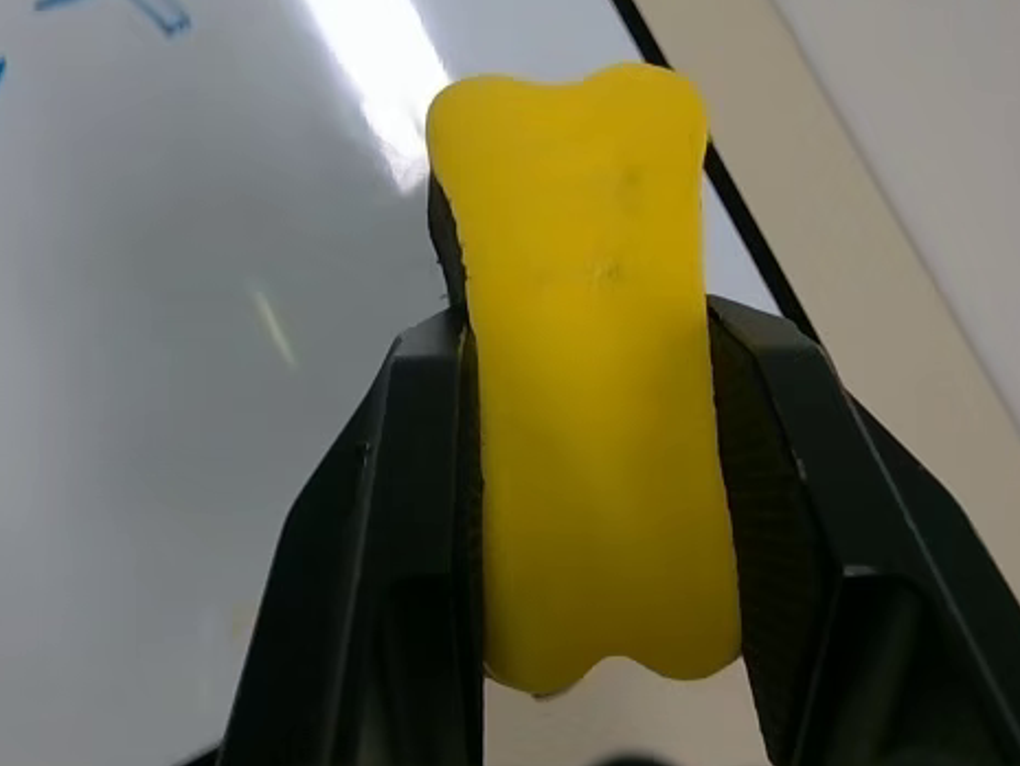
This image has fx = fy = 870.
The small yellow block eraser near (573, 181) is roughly 2.3 centimetres across.
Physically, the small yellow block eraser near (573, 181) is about 5.7 centimetres in length.
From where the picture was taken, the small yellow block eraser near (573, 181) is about 9.1 centimetres away.
